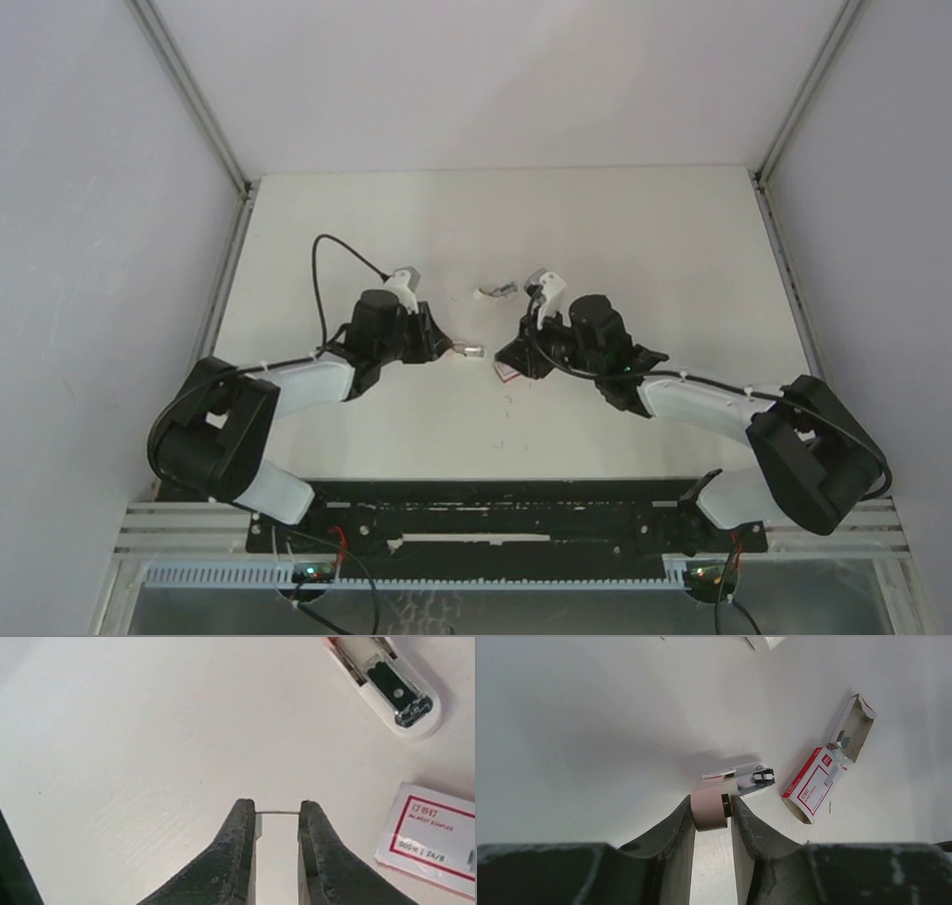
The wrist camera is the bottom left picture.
Estimate how far the red-and-white staple box seen at (469, 851) lies from the stapler seen at (375, 673) in the physical scene. Measure in millimeters. -> 90 millimeters
Report the point-to-point distance between the spot at pixel (269, 766) and the spot at pixel (398, 837). Measure in millimeters. -> 82 millimeters
So which is further, the stapler seen at (375, 673) or the red-and-white staple box seen at (469, 851)? -> The stapler
How much distance separates the camera from the spot at pixel (398, 837) (millimeters)? -> 223 millimeters
The spot at pixel (137, 704) vs the spot at pixel (279, 801): is the first one nearer the camera? True or false? -> False
closest to cam between the spot at pixel (358, 717) and the spot at pixel (116, 725)? -> The spot at pixel (358, 717)
I'd like the distance from the camera to the spot at pixel (419, 733). Measure in millimeters. -> 245 millimeters
Tell me the distance from the viewpoint to the spot at pixel (269, 766). Measure in millimeters. -> 279 millimeters
